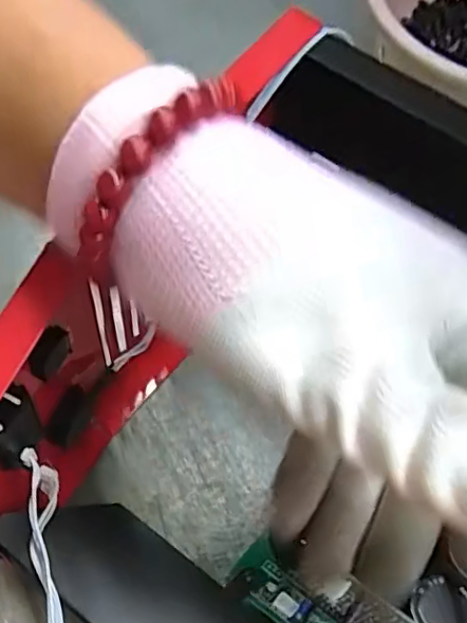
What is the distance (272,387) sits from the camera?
14.5 centimetres

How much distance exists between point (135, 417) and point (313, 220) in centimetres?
23.2

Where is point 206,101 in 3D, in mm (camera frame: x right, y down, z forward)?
(-8, -43, 157)

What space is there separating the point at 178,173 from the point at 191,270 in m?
0.021

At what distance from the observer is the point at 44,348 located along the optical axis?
9.88 inches

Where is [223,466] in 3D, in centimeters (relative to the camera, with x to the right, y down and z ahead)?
(-0.6, 8.7, 34.4)

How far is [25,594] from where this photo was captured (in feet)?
0.965

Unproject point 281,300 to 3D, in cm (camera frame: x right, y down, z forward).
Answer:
(0.9, -0.1, 14.4)

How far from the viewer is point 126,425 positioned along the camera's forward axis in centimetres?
35.4

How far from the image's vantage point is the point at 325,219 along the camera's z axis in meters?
0.154

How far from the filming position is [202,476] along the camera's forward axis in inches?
13.35

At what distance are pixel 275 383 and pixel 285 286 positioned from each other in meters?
0.021

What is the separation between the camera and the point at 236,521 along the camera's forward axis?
1.072ft

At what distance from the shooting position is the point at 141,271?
0.511ft

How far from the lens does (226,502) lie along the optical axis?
332 mm
